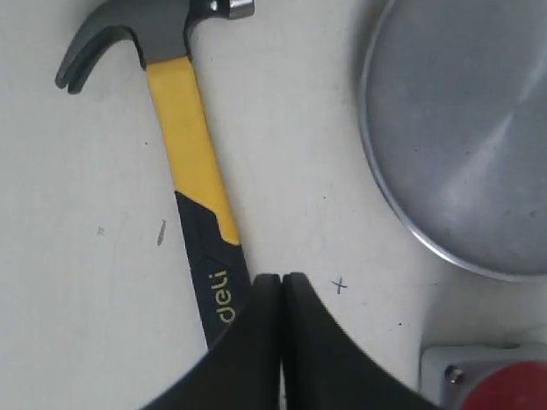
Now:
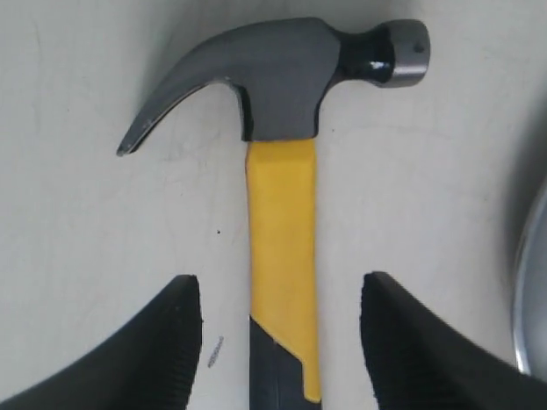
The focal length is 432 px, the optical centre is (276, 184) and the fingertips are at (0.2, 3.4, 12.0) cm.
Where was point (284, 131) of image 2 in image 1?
[166, 53]
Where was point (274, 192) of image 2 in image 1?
[168, 95]
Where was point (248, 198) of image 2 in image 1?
[154, 105]
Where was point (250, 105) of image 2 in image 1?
[138, 40]
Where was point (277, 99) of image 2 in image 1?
[155, 32]
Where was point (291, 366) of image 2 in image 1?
[208, 217]
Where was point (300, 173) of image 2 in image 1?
[184, 80]
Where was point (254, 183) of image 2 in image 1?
[154, 92]
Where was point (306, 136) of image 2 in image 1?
[182, 54]
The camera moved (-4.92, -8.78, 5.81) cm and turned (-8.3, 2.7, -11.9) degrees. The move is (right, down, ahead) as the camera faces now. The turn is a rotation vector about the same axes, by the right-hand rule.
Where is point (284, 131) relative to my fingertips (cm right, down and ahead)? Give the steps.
Same point in image 1: (166, 53)
Lens distortion: small
Corrected for the turn = (166, 53) rotated by (8.3, -2.7, 11.9) degrees = (175, -45)
Shift in y = -45 - 131 = -176 px
Pixels from centre = -45 - 184 = -229 px
Depth = (focal length · move down - pixels from centre · move ahead) / shift = (432 · (-8.78) - (-229) · 5.81) / (-176) = (-3792.96 - (-1330.49)) / (-176) = -2462.47 / (-176) = 14.0 cm
Right of the camera = (x - centre x) · depth / focal length = (284 - 276) · 14.0 / 432 = 0.3 cm
Down from the camera = (y - centre y) · depth / focal length = (131 - 184) · 14.0 / 432 = -1.7 cm
From the fingertips = (right, down, depth) - fingertips = (0.3, -1.7, 14.0) - (0.2, 3.4, 12.0) = (0.1, -5.1, 2.0) cm
Between the fingers? no
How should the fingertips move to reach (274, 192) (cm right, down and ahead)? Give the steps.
Same point in image 1: (168, 95)
Lens distortion: small
Corrected for the turn = (168, 95) rotated by (8.3, -2.7, 11.9) degrees = (169, 2)
Shift in y = 2 - 192 = -190 px
Pixels from centre = 2 - 184 = -182 px
Depth = (focal length · move down - pixels from centre · move ahead) / shift = (432 · (-8.78) - (-182) · 5.81) / (-190) = (-3792.96 - (-1057.42)) / (-190) = -2735.54 / (-190) = 14.4 cm
Right of the camera = (x - centre x) · depth / focal length = (274 - 276) · 14.4 / 432 = -0.1 cm
Down from the camera = (y - centre y) · depth / focal length = (192 - 184) · 14.4 / 432 = 0.3 cm
From the fingertips = (right, down, depth) - fingertips = (-0.1, 0.3, 14.4) - (0.2, 3.4, 12.0) = (-0.3, -3.1, 2.4) cm
Between the fingers? no
